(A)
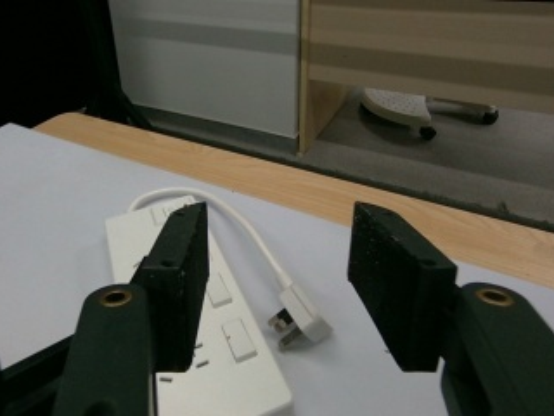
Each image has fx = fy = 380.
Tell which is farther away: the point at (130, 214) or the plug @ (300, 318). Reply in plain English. The point at (130, 214), by depth.
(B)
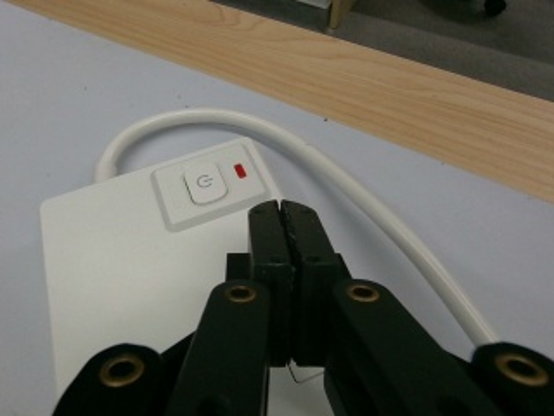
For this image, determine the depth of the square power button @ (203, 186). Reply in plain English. The depth is 0.135 m.
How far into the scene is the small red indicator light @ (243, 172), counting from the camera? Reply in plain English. 0.140 m.
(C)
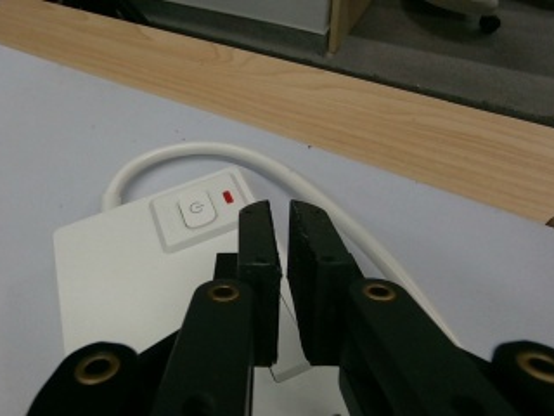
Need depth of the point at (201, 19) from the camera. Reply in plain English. Estimated at 1.500 m.
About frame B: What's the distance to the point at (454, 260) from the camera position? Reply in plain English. That's 0.153 m.
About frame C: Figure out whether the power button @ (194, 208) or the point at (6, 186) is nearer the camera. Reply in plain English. The power button @ (194, 208) is closest.
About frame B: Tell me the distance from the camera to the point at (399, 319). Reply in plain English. Its depth is about 0.065 m.
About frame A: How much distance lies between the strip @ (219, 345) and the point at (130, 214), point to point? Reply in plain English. Close to 0.165 m.
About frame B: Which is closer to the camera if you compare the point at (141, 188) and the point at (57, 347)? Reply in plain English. Closer: the point at (57, 347)
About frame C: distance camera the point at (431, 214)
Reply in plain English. Close to 0.184 m.
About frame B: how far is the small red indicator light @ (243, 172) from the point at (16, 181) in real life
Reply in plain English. Estimated: 0.115 m.
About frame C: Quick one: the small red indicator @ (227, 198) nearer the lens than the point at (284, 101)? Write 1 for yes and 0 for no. 1
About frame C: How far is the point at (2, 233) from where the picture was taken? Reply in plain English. Around 0.181 m.
